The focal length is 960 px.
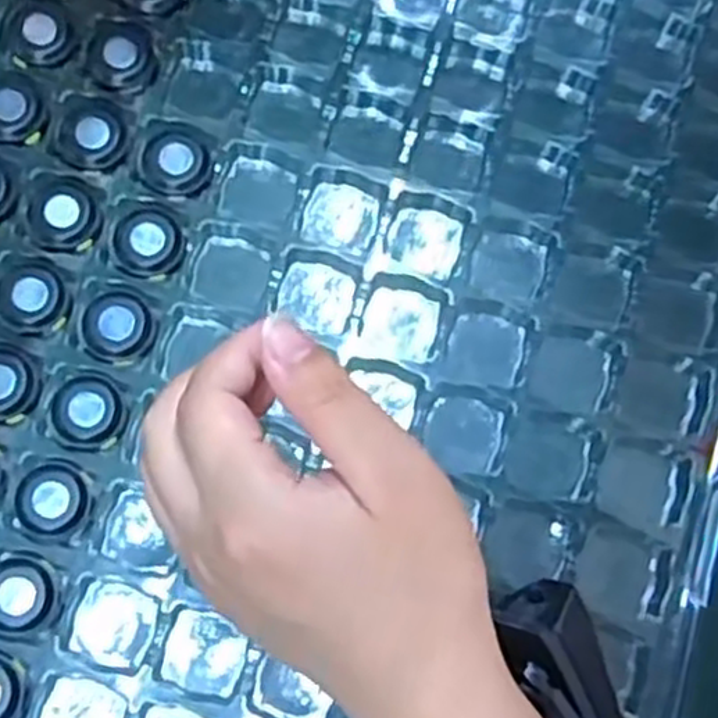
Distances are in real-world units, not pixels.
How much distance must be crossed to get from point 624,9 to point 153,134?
21.7 cm

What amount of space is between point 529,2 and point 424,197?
10.9cm

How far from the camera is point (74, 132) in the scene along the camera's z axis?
0.406 meters

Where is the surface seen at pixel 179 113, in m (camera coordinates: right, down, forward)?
(-0.076, -0.104, 0.411)

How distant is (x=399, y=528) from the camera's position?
256mm

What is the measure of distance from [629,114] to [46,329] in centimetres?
27.1

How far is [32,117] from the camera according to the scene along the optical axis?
40.5 cm

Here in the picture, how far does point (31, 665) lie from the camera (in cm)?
34.7

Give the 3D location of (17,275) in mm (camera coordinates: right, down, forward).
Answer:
(-138, -33, 385)

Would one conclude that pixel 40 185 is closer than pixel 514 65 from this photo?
Yes

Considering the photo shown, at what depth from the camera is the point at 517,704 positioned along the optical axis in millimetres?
277

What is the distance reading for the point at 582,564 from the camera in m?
0.382

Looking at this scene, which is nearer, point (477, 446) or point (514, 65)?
point (477, 446)

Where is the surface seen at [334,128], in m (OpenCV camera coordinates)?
(-0.011, -0.099, 0.422)

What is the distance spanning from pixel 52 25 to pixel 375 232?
16.5 centimetres

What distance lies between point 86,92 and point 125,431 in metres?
0.147

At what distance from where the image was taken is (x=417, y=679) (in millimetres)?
262

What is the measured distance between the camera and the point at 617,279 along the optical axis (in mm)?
417

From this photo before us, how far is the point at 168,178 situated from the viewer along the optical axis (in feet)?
1.323

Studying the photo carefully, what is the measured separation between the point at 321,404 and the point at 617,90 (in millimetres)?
255
